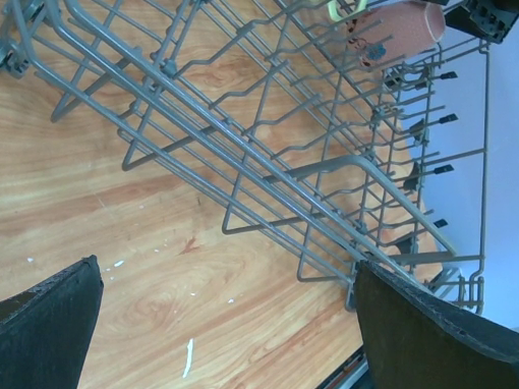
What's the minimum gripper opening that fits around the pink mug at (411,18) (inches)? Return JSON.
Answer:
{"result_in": 2.7}
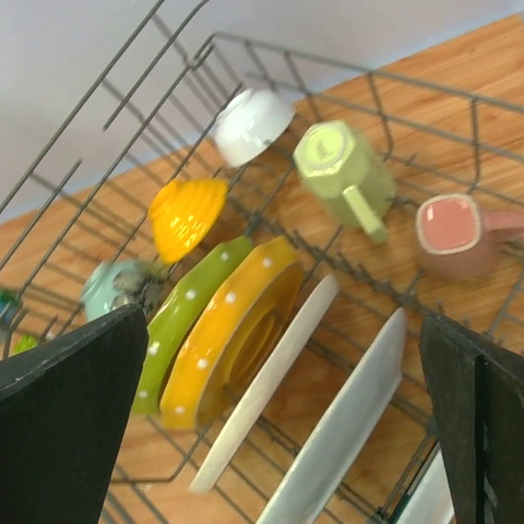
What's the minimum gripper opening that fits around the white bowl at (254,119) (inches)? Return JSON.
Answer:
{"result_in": 3.9}
